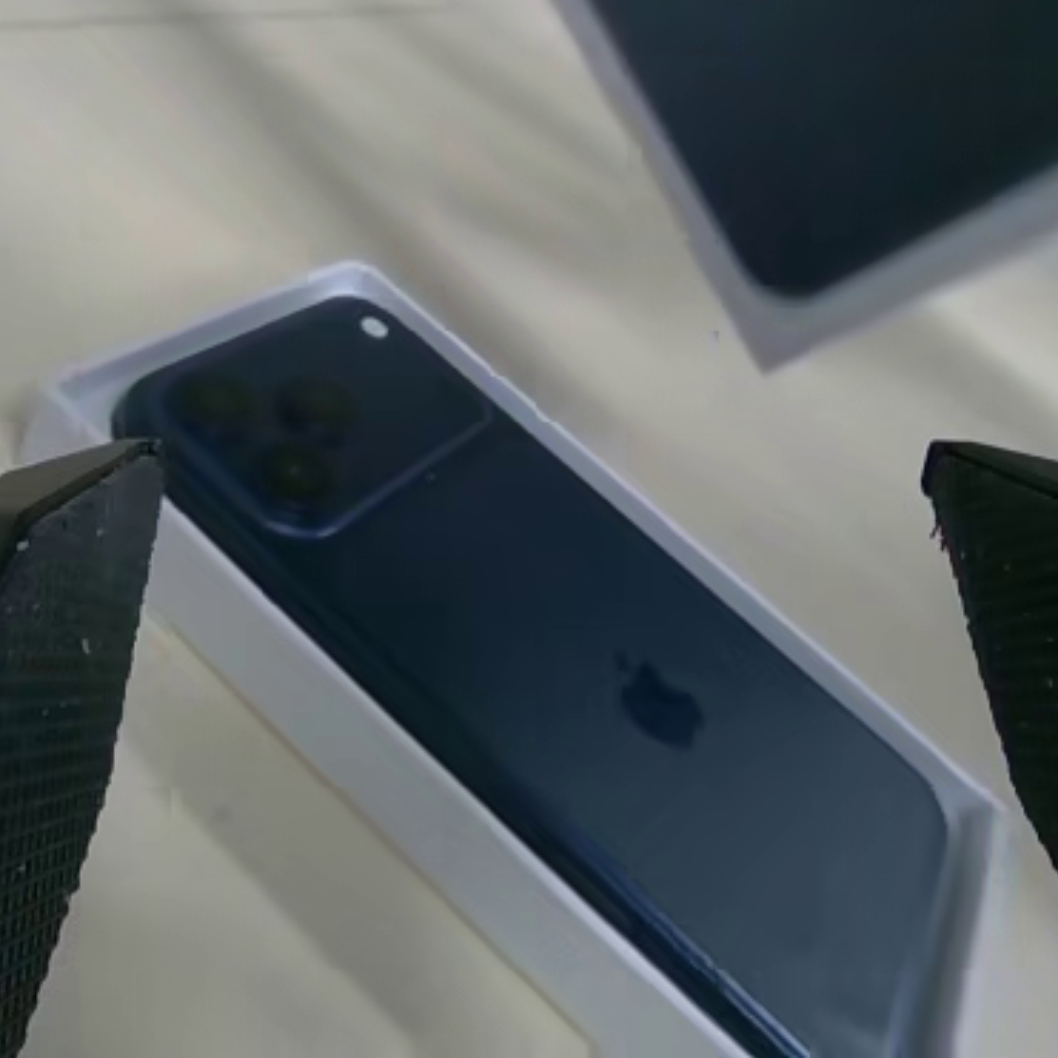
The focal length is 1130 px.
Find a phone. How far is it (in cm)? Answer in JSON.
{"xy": [560, 691], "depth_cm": 18.2}
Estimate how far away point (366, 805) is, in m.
0.165
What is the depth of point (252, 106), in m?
0.307
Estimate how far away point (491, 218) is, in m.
0.326
